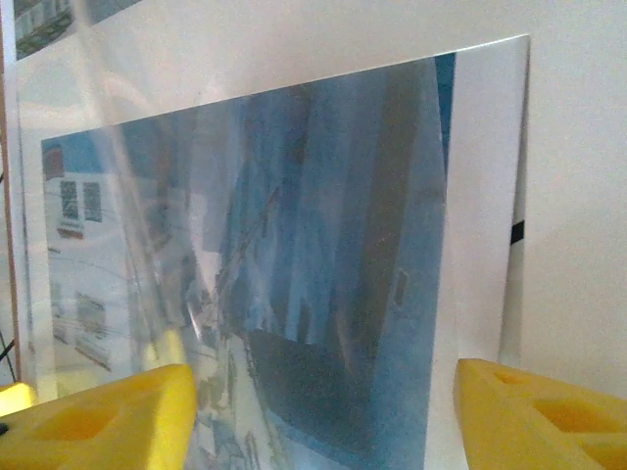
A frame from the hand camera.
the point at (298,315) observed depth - 135 mm
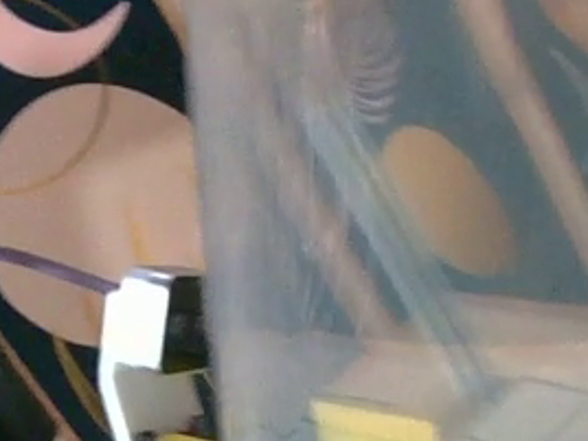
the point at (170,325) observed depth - 340 mm
